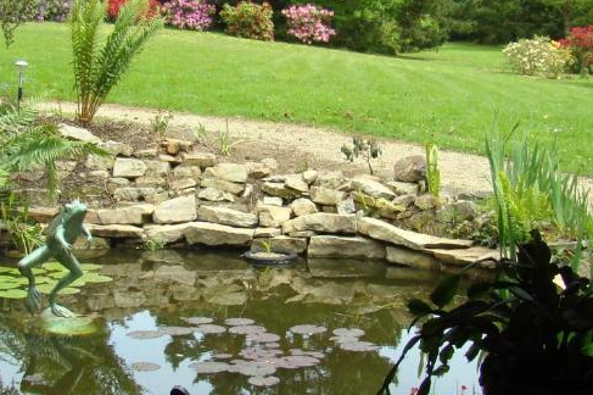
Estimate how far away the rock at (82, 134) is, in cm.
471.5
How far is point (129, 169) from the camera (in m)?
4.820
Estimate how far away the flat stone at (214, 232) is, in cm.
476.2
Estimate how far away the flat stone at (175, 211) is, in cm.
482.4
